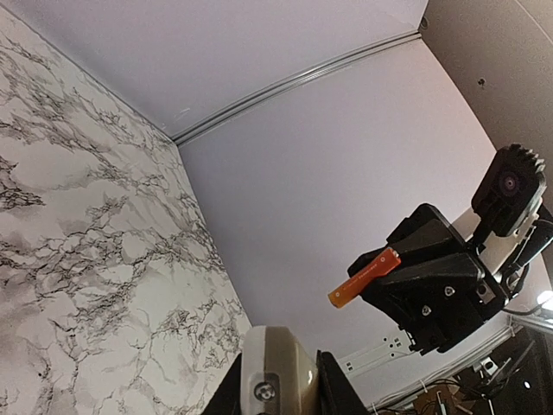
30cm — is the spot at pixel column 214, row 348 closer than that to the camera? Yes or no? no
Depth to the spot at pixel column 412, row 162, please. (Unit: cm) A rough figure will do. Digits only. 81
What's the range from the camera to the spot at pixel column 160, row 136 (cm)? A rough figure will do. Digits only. 74
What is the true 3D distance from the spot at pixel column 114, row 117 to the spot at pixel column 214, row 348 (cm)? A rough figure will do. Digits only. 50
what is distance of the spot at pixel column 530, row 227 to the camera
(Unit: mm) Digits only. 183
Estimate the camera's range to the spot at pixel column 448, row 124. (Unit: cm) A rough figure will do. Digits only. 81
